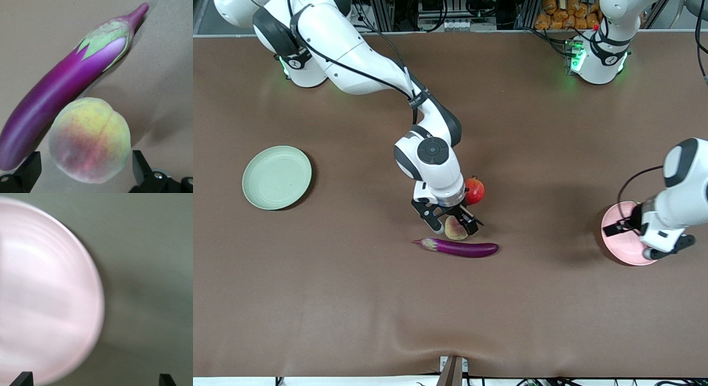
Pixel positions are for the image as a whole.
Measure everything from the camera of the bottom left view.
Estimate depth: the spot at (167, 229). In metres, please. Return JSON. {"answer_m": 0.231}
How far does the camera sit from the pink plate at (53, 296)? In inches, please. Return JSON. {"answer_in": 9.5}
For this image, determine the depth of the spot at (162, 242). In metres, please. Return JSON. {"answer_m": 0.234}
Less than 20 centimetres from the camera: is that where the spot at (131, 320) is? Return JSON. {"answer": false}
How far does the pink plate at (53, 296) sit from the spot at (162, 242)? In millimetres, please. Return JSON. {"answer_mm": 135}
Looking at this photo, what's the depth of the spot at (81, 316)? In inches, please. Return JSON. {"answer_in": 9.4}
